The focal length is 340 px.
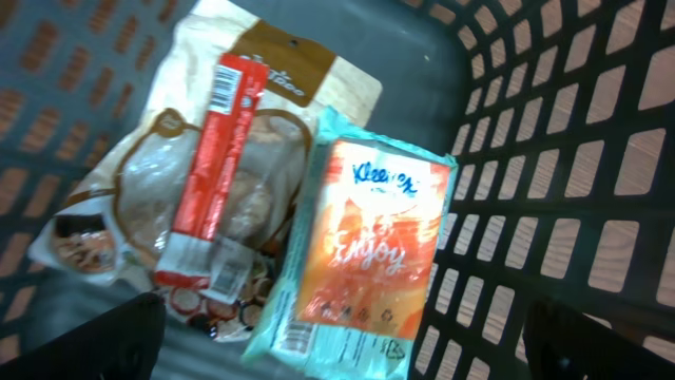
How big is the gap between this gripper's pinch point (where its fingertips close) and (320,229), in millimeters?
44

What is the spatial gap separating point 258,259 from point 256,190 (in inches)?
1.86

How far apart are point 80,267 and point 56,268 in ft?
0.079

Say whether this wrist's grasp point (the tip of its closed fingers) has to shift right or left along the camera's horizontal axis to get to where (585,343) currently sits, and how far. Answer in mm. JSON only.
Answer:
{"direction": "right", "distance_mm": 50}

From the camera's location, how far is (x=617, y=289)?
116mm

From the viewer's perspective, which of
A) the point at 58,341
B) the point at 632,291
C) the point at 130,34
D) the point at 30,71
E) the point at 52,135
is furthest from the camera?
the point at 130,34

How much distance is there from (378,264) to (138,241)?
16.5 centimetres

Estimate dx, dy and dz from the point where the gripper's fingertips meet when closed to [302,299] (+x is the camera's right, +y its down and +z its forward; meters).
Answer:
(-0.014, 0.010, 0.042)

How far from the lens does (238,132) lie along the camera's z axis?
0.229 meters

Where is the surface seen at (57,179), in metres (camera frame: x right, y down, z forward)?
(-0.167, -0.006, 0.202)

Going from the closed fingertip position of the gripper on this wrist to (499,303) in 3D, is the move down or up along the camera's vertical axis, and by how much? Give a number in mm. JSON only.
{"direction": "down", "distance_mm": 21}

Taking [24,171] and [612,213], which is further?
[24,171]

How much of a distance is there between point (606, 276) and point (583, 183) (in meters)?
0.041

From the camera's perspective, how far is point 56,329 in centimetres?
23.3

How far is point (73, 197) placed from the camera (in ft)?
0.709

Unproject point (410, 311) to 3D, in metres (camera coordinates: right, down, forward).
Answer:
(0.030, 0.050, 0.141)

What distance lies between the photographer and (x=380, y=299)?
14.0 centimetres

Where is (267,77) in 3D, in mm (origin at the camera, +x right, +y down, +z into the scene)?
(-50, -79, 241)

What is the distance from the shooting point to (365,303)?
139 millimetres

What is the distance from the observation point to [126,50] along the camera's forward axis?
21.4 centimetres

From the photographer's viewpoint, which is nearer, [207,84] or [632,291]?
[632,291]

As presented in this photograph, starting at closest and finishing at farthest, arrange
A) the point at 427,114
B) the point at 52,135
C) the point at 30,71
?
the point at 30,71 → the point at 52,135 → the point at 427,114

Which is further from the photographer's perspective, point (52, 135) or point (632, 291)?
point (52, 135)

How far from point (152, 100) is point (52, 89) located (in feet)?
0.233

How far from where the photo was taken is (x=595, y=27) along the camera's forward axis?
6.56 inches

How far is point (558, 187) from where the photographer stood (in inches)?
6.12

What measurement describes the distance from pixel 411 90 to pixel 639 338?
8.76 inches
